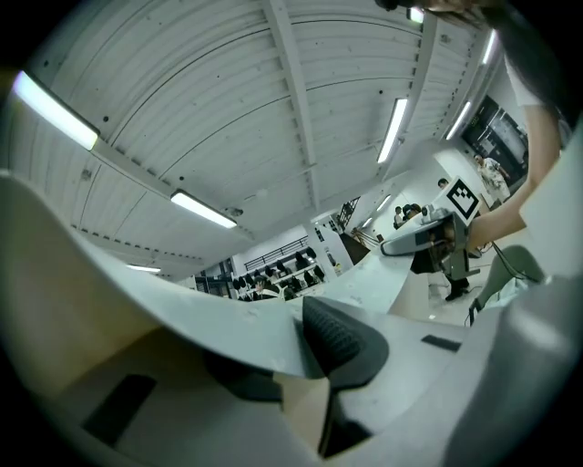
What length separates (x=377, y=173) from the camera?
329.1cm

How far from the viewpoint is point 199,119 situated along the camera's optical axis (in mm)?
981

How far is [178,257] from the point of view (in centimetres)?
307.7

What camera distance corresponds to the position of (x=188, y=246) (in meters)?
2.945

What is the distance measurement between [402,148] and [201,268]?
262.95 inches

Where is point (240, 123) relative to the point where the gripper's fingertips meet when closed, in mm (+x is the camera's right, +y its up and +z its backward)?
(-572, 1234, -1105)

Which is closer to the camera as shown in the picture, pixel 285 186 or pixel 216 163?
pixel 216 163

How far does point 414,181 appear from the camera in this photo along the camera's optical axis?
326.1 centimetres

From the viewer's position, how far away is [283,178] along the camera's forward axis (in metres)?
2.301

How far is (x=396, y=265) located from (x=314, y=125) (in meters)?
2.029

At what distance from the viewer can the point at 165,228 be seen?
6.759ft

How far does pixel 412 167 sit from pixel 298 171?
3822 mm

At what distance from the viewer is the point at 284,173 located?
2.209 m

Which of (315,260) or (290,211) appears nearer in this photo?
(315,260)

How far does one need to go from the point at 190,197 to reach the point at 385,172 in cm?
408.4

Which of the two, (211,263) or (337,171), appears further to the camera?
(211,263)

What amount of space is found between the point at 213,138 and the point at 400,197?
5.578 meters

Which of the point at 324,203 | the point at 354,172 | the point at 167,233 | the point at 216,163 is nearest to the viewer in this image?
the point at 216,163

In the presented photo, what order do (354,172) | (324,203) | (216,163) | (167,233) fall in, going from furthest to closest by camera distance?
1. (324,203)
2. (354,172)
3. (167,233)
4. (216,163)

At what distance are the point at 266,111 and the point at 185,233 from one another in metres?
2.685

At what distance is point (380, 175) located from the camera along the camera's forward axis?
322.9cm

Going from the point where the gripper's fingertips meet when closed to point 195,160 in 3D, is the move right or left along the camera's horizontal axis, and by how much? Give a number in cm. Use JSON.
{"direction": "left", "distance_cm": 117.2}

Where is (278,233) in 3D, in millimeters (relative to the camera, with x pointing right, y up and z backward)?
(-367, -34, -3688)

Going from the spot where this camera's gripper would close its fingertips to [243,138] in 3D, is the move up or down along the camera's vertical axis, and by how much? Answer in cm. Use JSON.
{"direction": "up", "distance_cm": 116.2}

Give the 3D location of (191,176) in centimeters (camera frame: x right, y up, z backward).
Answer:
(-132.2, 73.1, -150.6)

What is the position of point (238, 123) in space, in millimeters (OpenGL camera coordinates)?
(-582, 1176, -1206)

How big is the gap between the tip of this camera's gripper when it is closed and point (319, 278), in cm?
272.0
